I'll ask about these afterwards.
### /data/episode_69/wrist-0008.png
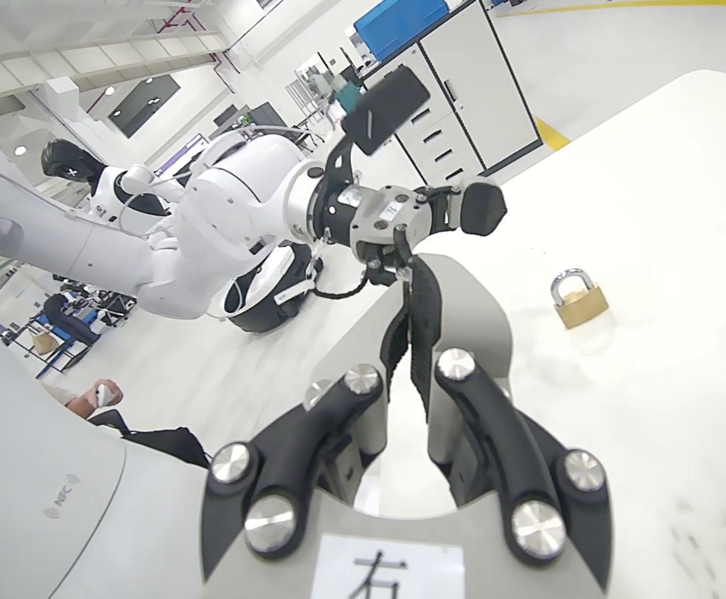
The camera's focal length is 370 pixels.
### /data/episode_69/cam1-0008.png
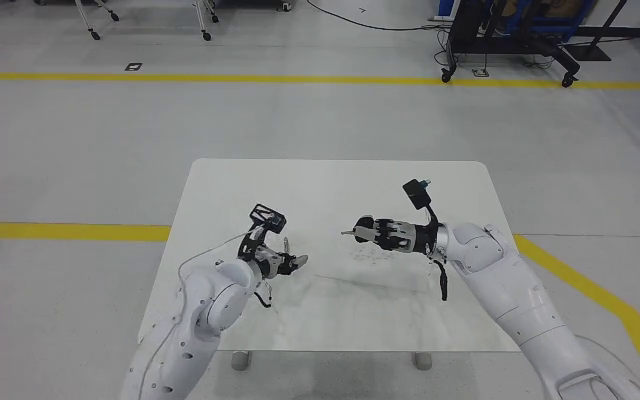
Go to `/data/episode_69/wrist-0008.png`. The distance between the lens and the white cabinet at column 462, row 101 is 73.8 in.
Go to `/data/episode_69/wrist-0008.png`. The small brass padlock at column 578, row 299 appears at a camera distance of 12.7 in.
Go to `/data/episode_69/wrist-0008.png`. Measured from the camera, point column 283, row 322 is 95.6 in away.
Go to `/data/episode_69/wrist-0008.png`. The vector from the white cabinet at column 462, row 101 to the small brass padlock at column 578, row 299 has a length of 75.9 in.
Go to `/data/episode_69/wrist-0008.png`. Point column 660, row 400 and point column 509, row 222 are 13.3 in apart.
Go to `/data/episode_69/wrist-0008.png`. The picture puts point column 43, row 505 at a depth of 12.5 in.
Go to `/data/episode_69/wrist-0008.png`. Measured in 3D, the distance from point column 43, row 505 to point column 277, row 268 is 79.4 in.
